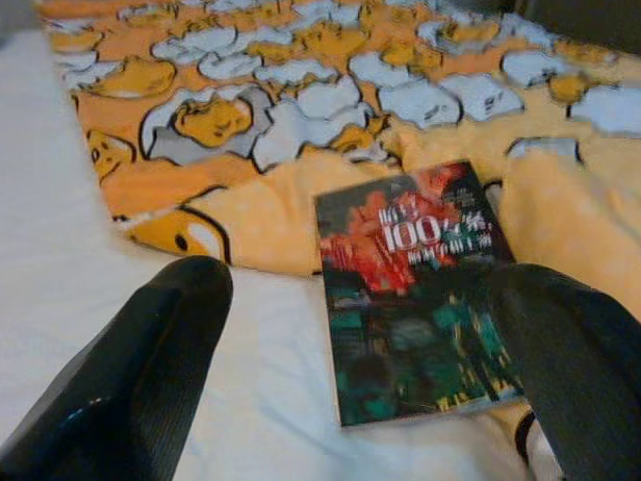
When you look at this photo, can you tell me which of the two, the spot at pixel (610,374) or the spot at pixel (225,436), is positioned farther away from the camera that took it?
the spot at pixel (225,436)
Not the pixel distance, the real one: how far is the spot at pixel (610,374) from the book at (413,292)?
23.8 cm
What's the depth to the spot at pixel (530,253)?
28.2 cm
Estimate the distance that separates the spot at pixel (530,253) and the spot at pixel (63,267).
38.1 cm
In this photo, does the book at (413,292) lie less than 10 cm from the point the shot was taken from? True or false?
false
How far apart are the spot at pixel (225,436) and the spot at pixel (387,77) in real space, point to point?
51.5 cm
